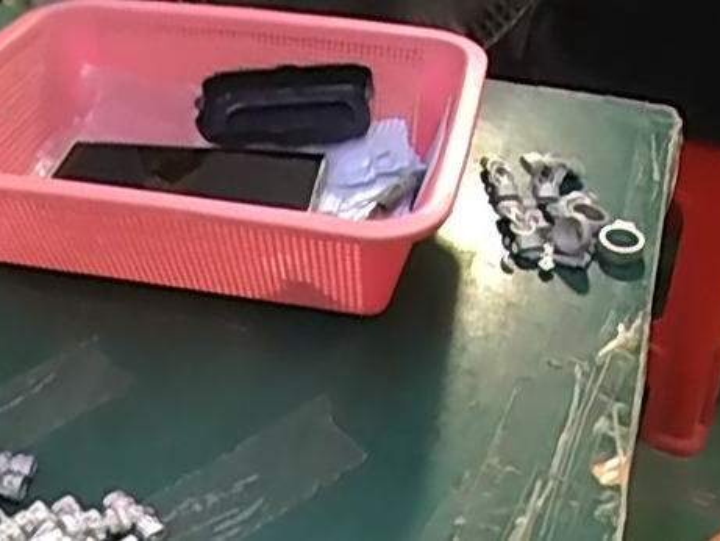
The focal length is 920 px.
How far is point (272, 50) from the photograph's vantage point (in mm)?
596

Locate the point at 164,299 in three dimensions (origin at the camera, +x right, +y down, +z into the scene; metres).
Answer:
(-0.105, 0.016, 0.495)

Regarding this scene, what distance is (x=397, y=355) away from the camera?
1.539 ft

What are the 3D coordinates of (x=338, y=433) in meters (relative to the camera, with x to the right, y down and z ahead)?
(-0.010, 0.076, 0.428)

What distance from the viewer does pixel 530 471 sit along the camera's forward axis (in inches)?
16.26

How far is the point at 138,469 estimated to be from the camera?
0.409m

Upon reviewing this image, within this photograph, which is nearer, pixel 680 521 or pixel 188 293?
pixel 188 293

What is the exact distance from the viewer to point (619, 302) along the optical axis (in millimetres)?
507

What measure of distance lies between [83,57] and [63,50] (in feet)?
0.043

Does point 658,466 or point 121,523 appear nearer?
point 121,523

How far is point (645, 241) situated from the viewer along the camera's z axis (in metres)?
0.527

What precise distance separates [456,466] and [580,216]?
0.189 meters

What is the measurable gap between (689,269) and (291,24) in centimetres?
83.7

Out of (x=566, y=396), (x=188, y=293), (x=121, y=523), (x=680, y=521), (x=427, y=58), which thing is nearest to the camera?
(x=121, y=523)

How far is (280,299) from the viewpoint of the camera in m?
0.486

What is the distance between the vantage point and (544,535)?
38.5cm

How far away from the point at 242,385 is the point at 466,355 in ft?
0.371

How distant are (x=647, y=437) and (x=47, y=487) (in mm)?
1111

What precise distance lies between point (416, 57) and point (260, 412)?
25.1 centimetres

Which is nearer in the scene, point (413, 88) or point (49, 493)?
point (49, 493)

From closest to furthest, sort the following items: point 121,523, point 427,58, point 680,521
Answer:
point 121,523, point 427,58, point 680,521

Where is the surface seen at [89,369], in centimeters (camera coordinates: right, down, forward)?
(-13.4, 4.9, 45.4)

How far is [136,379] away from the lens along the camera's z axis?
0.451 m
